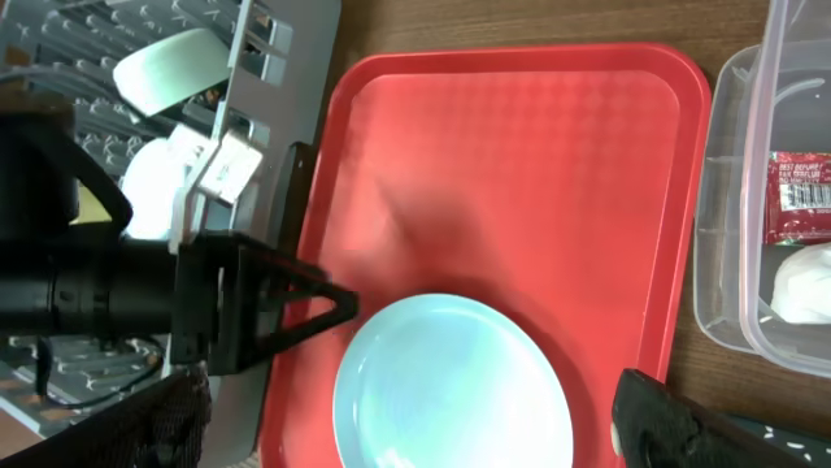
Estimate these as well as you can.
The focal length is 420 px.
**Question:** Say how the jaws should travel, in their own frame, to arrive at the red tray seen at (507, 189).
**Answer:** right by 0.072 meters, then down by 0.033 meters, then forward by 0.238 meters

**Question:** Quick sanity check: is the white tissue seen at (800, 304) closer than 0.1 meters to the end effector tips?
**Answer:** no

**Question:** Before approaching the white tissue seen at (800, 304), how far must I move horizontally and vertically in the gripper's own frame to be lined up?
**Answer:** right by 0.202 meters, then down by 0.053 meters

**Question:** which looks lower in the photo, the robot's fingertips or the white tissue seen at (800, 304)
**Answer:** the robot's fingertips

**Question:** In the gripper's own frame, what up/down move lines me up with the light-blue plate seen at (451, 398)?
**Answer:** down by 0.177 meters

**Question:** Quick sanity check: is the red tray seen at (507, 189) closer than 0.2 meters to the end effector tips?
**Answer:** no

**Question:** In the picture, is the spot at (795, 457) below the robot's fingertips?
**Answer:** yes

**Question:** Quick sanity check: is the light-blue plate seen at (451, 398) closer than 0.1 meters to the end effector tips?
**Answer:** no

